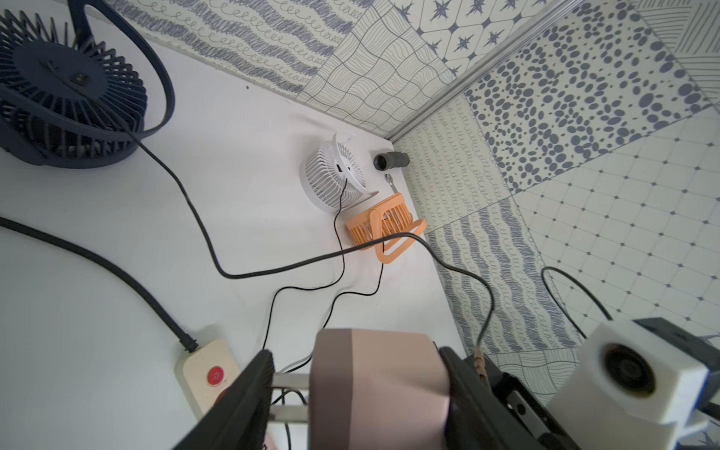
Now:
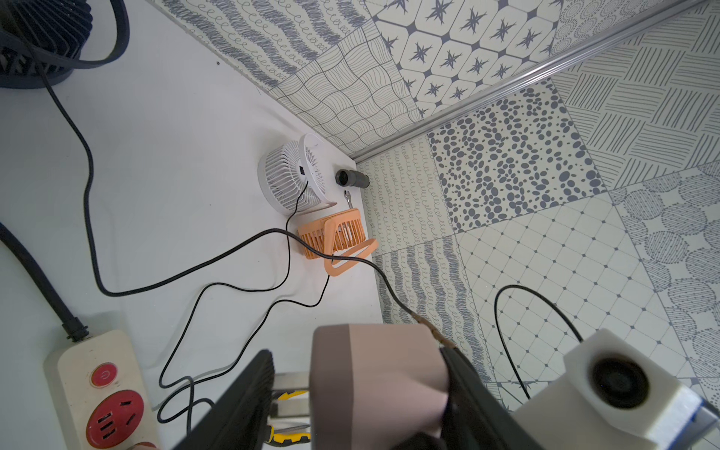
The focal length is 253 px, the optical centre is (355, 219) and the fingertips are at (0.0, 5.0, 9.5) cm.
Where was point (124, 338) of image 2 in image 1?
[224, 345]
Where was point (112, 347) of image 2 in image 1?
[216, 353]
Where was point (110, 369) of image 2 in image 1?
[219, 371]
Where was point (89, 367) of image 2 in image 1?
[204, 371]
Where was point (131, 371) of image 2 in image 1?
[233, 371]
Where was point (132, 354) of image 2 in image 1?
[231, 358]
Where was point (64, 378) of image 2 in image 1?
[189, 381]
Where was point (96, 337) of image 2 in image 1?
[204, 347]
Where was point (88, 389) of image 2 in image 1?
[207, 388]
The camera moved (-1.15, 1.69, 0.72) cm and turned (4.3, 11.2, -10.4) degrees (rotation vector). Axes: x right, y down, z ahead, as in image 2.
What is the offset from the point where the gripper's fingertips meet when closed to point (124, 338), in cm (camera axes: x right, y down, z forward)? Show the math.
Match in image 1: (224, 345)
Lens distortion: small, but non-square pixels can throw off triangulation
Depth ≈ 23.2 cm
Right of the camera ≈ -21.2 cm
Down from the camera ≈ 10.2 cm
Offset = (right, down, depth) - fingertips = (-21.2, 10.2, 23.2) - (0.0, 5.0, 9.5) = (-21.2, 5.2, 13.7) cm
If I closed now, would that point be between the fingertips? no
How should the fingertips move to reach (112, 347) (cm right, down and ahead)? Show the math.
Match in image 1: (216, 353)
Lens distortion: small, but non-square pixels can throw off triangulation
Depth ≈ 22.3 cm
Right of the camera ≈ -21.5 cm
Down from the camera ≈ 10.6 cm
Offset = (right, down, depth) - fingertips = (-21.5, 10.6, 22.3) - (0.0, 5.0, 9.5) = (-21.5, 5.6, 12.8) cm
If I closed now, would that point be between the fingertips? no
